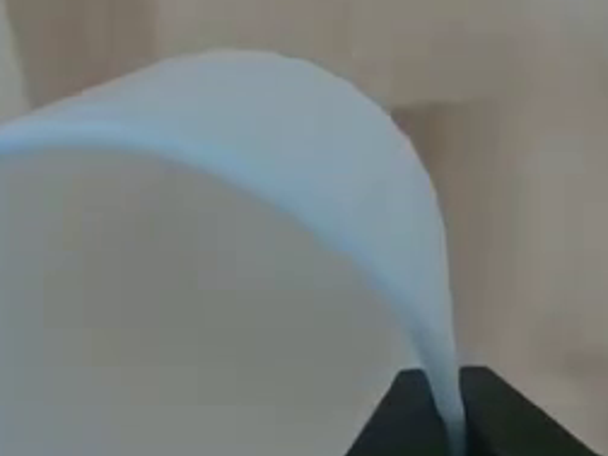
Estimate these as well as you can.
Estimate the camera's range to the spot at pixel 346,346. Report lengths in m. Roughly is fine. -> I'd say 0.14 metres.
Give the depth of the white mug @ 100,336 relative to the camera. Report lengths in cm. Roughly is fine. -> Maybe 14 centimetres.
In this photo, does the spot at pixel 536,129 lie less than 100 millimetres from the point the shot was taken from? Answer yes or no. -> no
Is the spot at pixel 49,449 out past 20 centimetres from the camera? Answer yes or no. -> no
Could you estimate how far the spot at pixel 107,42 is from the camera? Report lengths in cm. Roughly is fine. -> Approximately 22 centimetres.
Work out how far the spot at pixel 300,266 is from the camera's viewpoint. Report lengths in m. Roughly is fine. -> It's roughly 0.14 metres from the lens.
